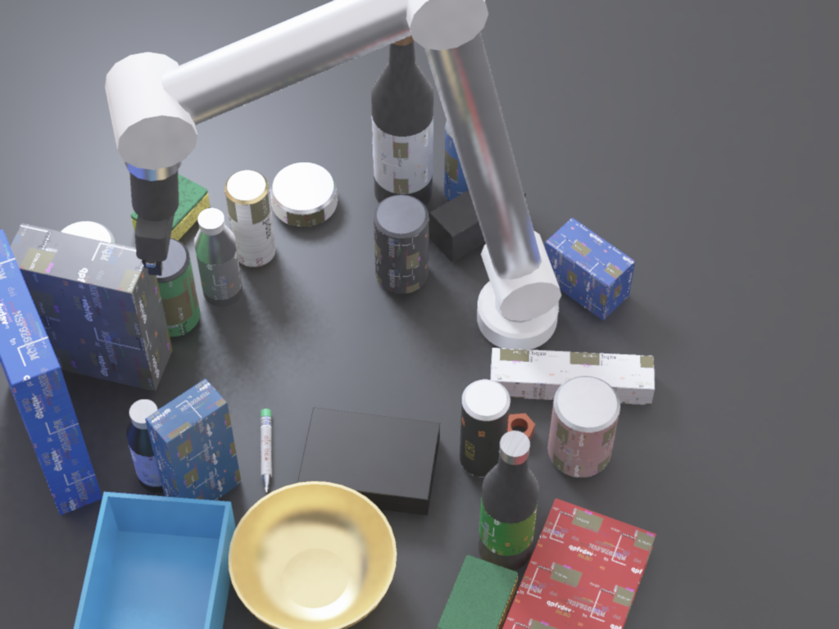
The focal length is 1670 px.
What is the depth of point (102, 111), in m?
2.248
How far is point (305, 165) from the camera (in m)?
2.151
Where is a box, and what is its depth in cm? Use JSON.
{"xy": [195, 445], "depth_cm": 179.5}
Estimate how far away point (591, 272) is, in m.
2.007
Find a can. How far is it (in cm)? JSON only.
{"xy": [251, 217], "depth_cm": 201.3}
